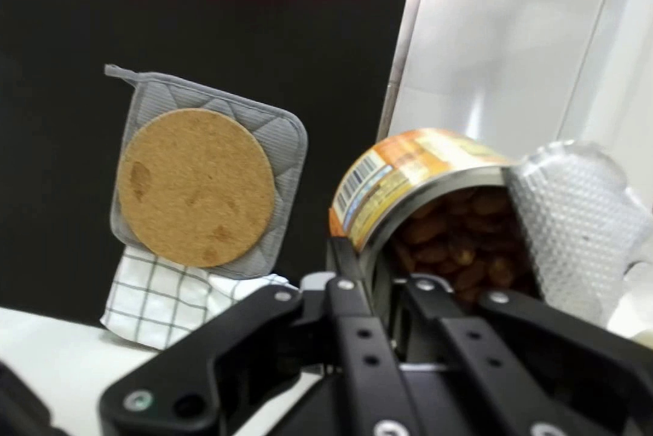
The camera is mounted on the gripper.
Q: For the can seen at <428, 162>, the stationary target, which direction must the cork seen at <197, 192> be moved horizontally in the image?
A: right
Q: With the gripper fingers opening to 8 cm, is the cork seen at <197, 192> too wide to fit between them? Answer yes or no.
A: Yes
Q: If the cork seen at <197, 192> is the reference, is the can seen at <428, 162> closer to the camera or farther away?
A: closer
